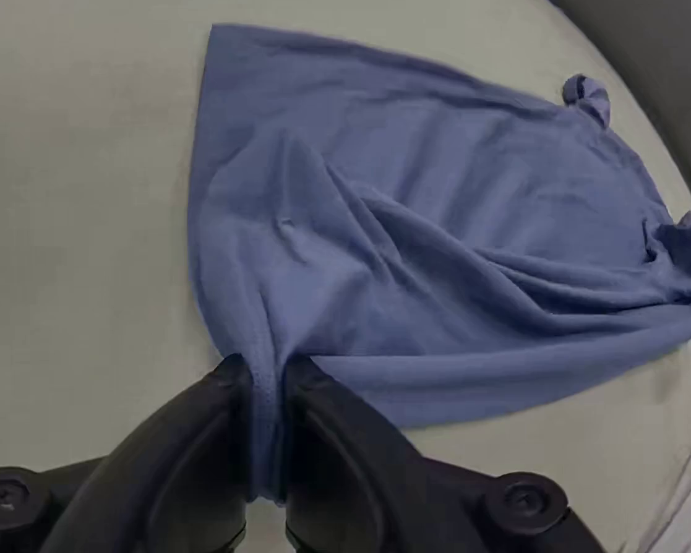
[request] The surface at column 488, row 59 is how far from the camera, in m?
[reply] 0.403 meters.
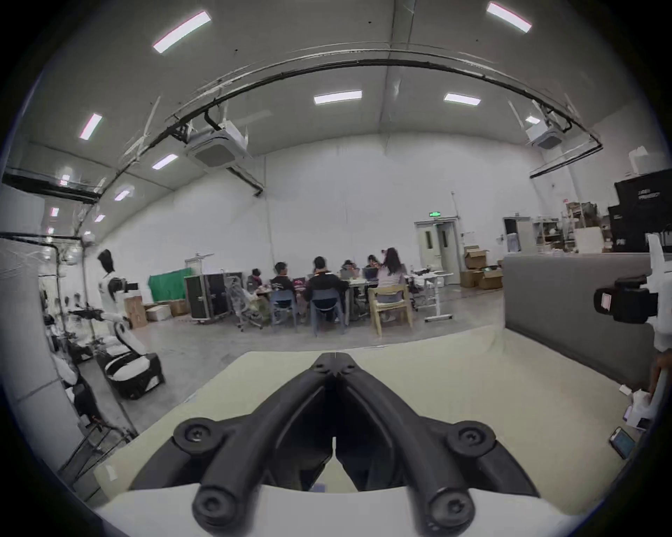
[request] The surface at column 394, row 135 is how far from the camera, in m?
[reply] 5.745 meters.
